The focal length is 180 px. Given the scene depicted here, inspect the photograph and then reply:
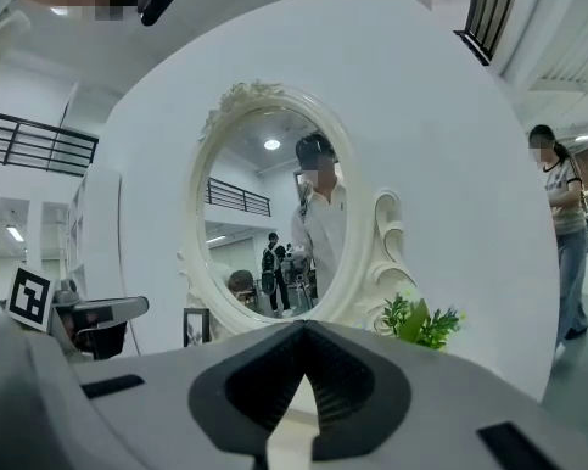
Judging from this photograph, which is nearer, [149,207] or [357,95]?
[357,95]

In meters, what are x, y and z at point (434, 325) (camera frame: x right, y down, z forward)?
(0.177, 0.117, 0.184)

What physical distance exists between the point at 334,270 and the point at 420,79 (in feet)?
1.651

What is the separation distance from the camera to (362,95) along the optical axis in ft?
1.155

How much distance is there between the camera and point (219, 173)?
0.552 metres

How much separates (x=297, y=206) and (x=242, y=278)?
25.1cm

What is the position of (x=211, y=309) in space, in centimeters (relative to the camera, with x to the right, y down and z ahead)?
(-23.5, 21.1, 47.9)

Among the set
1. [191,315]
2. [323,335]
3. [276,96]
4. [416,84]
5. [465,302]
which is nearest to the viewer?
[323,335]

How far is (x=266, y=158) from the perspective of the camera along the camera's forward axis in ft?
1.576

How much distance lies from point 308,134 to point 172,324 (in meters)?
0.880

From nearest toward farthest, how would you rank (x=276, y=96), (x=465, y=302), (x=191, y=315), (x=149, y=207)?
(x=465, y=302), (x=276, y=96), (x=191, y=315), (x=149, y=207)

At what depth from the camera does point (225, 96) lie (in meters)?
0.462

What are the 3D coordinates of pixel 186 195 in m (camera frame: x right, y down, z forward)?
(-0.348, -0.127, 0.548)

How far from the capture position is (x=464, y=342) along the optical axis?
244mm

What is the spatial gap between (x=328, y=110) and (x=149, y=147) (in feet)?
3.359

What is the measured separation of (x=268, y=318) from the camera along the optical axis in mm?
448

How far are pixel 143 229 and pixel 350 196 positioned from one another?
97.8 centimetres

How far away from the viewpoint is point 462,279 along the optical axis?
0.868 ft

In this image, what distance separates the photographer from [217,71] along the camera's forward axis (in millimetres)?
596

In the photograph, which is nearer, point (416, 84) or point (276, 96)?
point (416, 84)

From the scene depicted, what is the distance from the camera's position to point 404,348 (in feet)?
0.220

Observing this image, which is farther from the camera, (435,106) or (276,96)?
(276,96)

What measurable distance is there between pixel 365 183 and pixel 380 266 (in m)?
0.160
